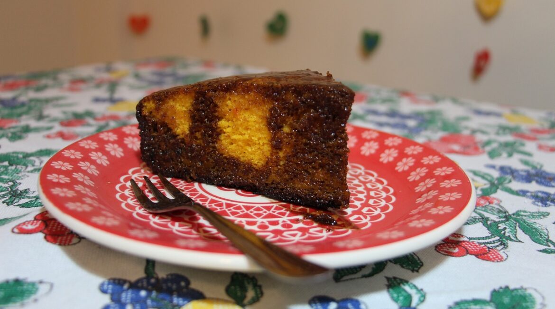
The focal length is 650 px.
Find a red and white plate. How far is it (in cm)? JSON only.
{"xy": [365, 232], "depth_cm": 28.0}
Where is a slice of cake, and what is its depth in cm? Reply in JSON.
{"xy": [253, 135], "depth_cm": 32.7}
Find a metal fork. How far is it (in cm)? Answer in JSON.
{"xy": [232, 234], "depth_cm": 24.8}
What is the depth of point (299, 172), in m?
0.32
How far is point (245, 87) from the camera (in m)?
0.32
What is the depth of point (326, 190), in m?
0.32
